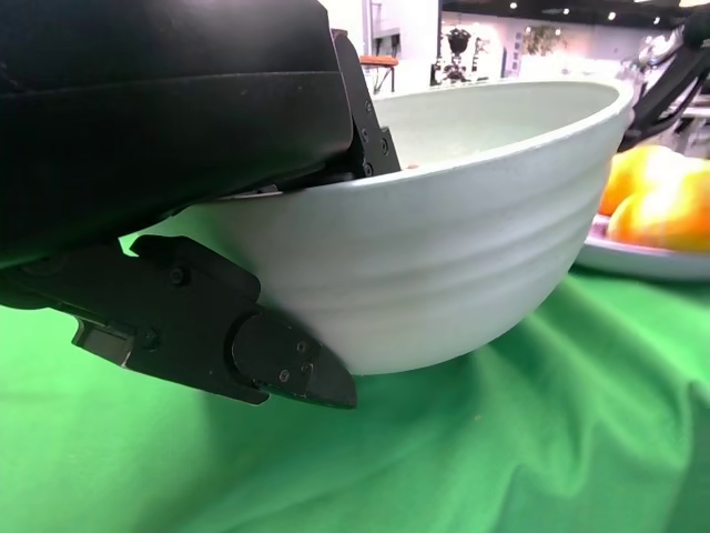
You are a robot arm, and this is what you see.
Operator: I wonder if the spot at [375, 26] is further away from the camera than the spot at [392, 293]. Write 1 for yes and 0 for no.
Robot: 1
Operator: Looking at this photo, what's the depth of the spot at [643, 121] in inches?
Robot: 61.6 inches.
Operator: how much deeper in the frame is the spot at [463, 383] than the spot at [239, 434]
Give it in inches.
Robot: 1.1 inches.
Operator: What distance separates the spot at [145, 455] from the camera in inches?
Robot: 5.5 inches.
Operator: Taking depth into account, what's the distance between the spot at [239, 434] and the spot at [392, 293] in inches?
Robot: 3.0 inches.
